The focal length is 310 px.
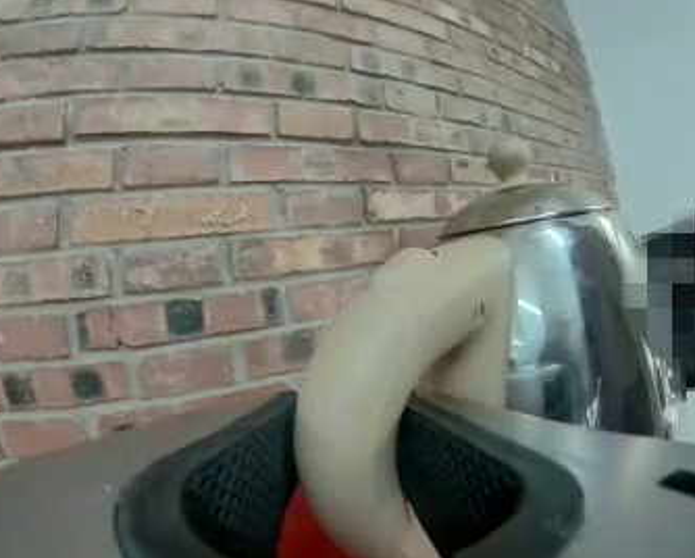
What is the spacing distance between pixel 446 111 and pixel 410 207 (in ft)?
0.67

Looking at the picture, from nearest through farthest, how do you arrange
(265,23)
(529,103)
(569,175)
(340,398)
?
(340,398)
(265,23)
(529,103)
(569,175)

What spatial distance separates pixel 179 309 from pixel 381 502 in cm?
30.1

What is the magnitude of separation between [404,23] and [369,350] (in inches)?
23.45

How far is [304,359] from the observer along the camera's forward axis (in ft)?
1.28

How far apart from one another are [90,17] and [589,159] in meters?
1.19

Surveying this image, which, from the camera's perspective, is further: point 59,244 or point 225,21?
point 225,21

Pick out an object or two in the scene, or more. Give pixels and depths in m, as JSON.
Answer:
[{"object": "cream handle", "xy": [373, 361], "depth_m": 0.095}]

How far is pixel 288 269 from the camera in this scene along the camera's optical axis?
1.234 feet

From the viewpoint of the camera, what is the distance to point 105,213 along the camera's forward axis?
279mm

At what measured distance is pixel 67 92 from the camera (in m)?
0.24

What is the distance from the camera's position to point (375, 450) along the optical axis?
0.09 metres

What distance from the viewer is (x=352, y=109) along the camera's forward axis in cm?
40.7

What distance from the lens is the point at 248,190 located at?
13.81 inches

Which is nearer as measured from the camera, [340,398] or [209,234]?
[340,398]

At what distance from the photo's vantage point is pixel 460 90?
51.0 centimetres

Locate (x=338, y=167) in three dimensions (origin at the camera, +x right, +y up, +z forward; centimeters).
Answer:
(-1.2, 14.8, 40.1)

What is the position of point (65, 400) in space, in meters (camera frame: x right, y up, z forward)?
(-0.301, -0.140, 0.265)
